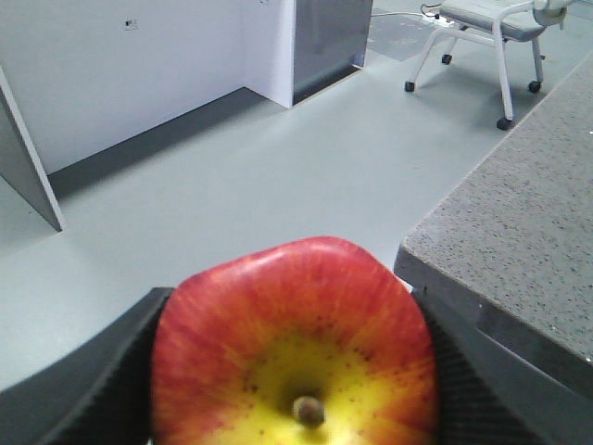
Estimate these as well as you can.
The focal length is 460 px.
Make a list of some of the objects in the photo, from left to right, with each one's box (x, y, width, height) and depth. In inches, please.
1. white cabinet: [0, 0, 372, 175]; 67.0 in
2. gray office chair: [405, 0, 170, 130]; 78.5 in

